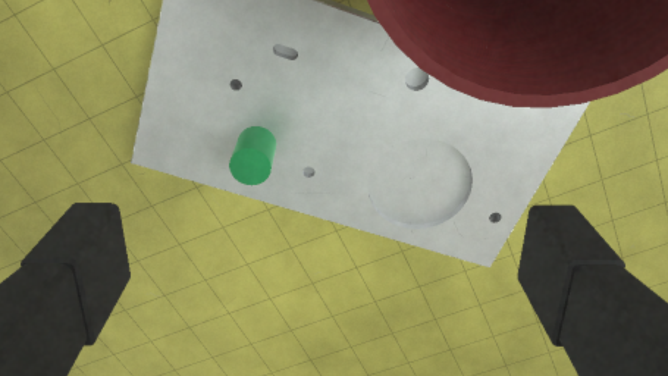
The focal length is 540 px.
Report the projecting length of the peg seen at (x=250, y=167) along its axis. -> 2.0 cm
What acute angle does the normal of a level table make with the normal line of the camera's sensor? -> 30°
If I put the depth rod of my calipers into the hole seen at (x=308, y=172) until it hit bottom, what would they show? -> 0.3 cm
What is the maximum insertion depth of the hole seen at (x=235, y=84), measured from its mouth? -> 0.7 cm
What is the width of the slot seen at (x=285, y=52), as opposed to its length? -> 0.5 cm
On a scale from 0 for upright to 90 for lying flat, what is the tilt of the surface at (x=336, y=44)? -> 90°
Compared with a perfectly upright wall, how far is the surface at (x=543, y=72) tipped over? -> 8°
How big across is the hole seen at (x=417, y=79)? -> 0.9 cm
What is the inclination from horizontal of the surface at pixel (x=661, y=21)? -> 82°
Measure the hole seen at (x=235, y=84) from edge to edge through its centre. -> 0.5 cm
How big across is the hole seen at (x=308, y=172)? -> 0.5 cm
